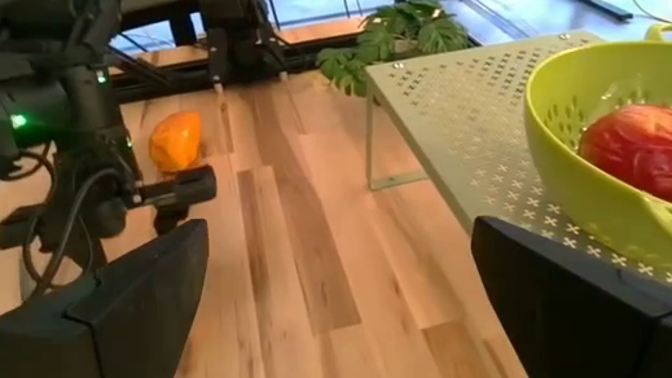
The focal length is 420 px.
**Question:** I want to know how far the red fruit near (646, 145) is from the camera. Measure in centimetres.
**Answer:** 18.8

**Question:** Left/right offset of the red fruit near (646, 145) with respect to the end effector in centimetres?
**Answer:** 14.3 right

